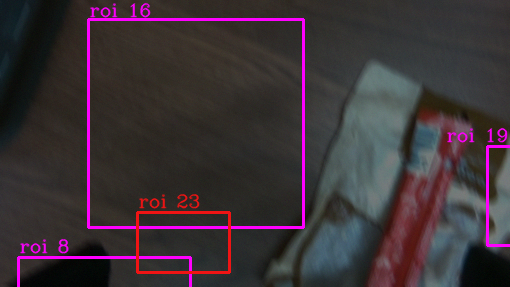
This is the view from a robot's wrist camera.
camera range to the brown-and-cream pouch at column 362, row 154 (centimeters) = 23.1
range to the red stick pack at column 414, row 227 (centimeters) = 20.4
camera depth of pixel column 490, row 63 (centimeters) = 23.5
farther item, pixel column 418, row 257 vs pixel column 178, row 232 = pixel column 178, row 232
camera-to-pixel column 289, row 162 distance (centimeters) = 25.5
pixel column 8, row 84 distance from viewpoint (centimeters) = 25.4
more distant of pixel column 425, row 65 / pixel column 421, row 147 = pixel column 425, row 65
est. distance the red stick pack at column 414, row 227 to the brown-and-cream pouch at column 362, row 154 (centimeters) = 5.9
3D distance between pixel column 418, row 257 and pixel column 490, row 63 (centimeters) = 15.4
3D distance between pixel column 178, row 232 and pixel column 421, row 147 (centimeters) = 19.0
